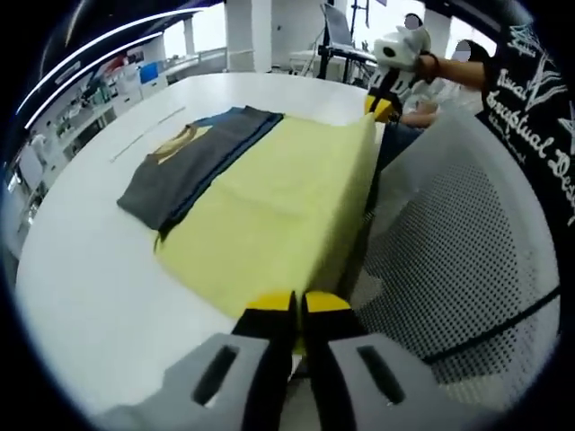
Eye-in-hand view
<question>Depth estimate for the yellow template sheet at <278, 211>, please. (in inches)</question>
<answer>8.6 inches.</answer>
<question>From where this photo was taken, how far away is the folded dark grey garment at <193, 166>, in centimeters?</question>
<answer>26.3 centimeters.</answer>
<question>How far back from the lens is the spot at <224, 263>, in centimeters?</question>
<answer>17.8 centimeters.</answer>
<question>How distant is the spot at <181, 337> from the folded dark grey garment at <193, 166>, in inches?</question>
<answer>9.5 inches.</answer>
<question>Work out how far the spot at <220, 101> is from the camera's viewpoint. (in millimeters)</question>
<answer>459 millimeters.</answer>
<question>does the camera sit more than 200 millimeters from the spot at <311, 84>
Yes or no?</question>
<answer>Yes.</answer>
